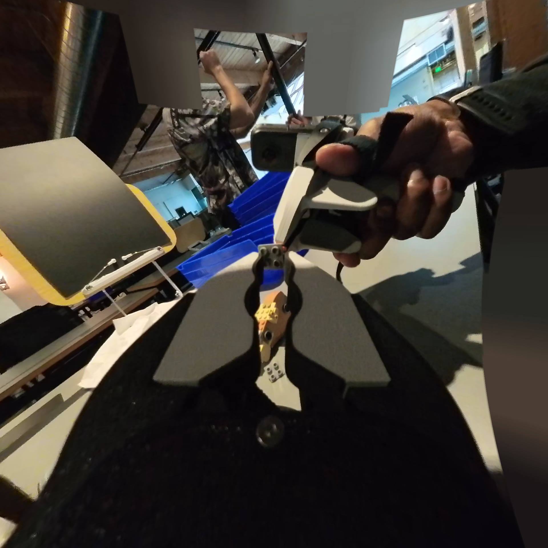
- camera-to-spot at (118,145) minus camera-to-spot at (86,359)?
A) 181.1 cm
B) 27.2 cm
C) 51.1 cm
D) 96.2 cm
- A
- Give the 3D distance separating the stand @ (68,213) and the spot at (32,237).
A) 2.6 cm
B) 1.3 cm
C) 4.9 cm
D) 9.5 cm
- D
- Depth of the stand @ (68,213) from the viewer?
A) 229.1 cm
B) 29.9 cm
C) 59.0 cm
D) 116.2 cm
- C
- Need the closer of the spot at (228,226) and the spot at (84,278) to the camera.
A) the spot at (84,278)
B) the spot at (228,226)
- A
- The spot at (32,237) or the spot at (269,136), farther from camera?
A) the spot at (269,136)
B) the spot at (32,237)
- B
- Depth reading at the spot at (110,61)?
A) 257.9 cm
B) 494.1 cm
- A
